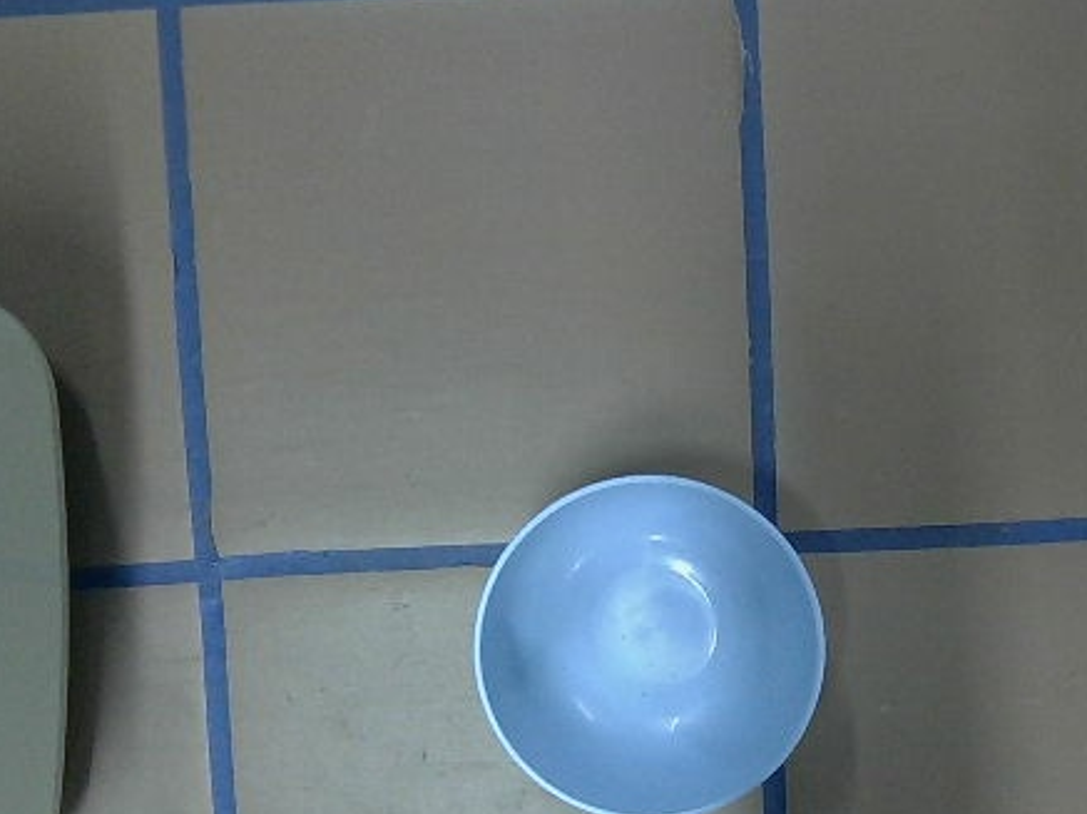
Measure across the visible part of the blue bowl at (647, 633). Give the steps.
True size ≈ 14.2 cm
Edge pixels: (476, 648), (824, 648)
Size in the image = 824 − 476 = 348 px
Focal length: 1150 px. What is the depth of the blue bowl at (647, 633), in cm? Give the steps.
Distance from the camera = focal length × true size / size in the image = 1150 × 14.2 / 348 = 46.9 cm
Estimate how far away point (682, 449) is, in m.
0.498
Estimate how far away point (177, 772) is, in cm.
50.4
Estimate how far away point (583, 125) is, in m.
0.488
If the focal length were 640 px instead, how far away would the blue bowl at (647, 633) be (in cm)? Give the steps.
Distance from the camera = focal length × true size / size in the image = 640 × 14.2 / 348 = 26.1 cm
